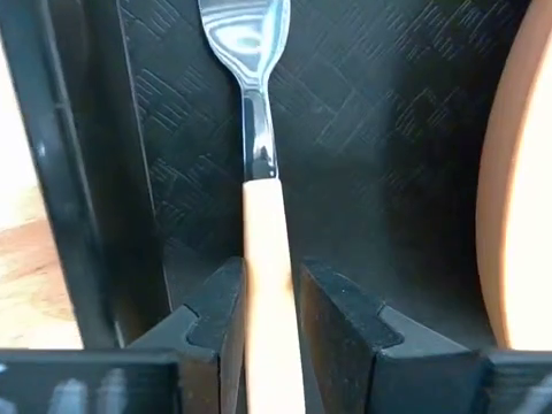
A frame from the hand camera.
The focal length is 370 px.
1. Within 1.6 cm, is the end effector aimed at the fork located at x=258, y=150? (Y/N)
N
